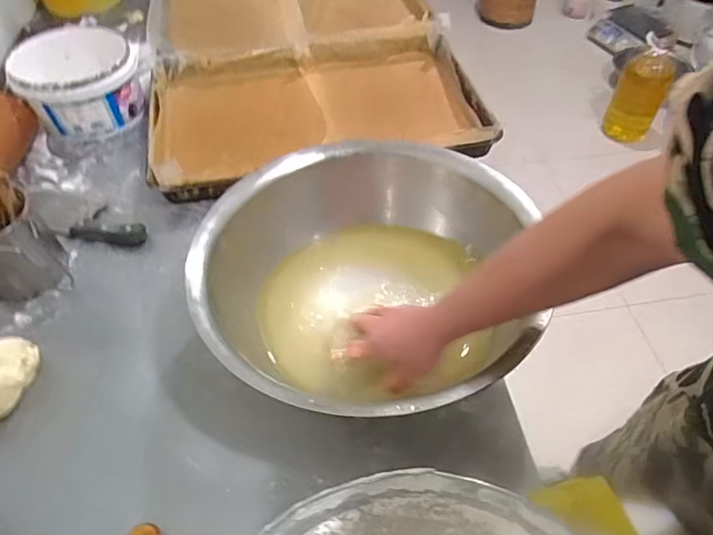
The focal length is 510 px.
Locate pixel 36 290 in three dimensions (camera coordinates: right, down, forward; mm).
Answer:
(-452, 38, 759)

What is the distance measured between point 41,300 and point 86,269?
0.073m

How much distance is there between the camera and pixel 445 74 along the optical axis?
112.9cm

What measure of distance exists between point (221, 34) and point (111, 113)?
1.734ft

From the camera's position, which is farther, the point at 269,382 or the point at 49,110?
the point at 49,110

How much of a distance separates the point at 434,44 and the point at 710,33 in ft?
6.050

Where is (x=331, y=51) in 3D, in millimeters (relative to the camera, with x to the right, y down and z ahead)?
(-47, -443, 1124)

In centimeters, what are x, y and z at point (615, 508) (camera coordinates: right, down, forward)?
(22.6, 21.1, 40.9)

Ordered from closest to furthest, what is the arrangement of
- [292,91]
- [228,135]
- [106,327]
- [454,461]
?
[454,461]
[106,327]
[228,135]
[292,91]

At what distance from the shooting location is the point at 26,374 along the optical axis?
0.638 m

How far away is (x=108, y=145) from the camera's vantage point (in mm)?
999

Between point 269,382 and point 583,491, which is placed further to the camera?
point 269,382

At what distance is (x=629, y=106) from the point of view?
2105 millimetres

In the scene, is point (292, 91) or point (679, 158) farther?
point (292, 91)

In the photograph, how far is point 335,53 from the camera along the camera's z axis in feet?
3.692

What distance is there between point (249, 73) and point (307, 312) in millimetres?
602

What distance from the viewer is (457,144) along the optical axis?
2.921ft

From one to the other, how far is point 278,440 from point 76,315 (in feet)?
1.177

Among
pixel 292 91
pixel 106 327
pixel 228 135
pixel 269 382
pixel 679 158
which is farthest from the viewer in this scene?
pixel 292 91

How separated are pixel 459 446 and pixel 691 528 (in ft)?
0.792

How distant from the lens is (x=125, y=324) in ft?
2.449

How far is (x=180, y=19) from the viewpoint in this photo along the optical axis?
1379 millimetres

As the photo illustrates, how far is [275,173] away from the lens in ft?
2.343
